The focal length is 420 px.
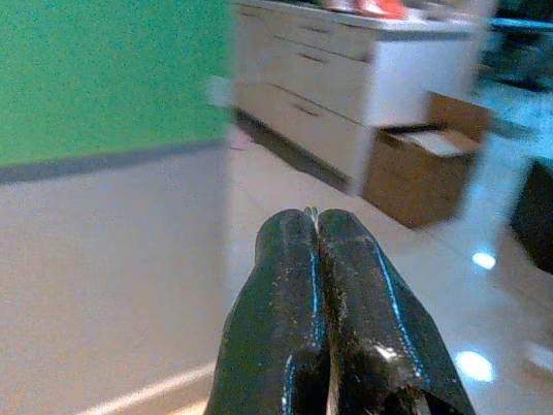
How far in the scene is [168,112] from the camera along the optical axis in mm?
610

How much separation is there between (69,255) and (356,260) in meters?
0.670

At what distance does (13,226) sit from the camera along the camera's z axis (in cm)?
59.0

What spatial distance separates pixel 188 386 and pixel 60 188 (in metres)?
0.506

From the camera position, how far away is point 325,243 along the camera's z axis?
77mm

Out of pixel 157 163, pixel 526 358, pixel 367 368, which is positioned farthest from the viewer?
pixel 526 358

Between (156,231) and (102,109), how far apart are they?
22.2cm

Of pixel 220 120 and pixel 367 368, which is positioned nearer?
pixel 367 368

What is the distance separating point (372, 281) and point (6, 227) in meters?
0.651

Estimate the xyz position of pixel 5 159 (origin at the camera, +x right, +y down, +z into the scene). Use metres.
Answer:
(-0.348, -0.062, 0.539)

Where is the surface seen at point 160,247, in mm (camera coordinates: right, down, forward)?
(-198, 68, 718)

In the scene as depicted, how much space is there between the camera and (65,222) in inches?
24.46

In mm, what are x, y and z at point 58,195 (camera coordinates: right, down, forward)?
(-311, -17, 599)

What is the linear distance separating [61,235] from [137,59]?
285mm

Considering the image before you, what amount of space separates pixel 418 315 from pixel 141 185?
2.077 feet

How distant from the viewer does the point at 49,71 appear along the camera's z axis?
51.5 centimetres

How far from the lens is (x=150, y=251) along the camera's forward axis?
0.713 m

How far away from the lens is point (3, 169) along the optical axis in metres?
0.545

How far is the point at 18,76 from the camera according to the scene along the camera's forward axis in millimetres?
502

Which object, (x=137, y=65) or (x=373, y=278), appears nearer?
(x=373, y=278)

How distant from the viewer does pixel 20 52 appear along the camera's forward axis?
49.2cm

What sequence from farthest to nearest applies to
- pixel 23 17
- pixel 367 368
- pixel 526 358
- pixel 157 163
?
pixel 526 358
pixel 157 163
pixel 23 17
pixel 367 368
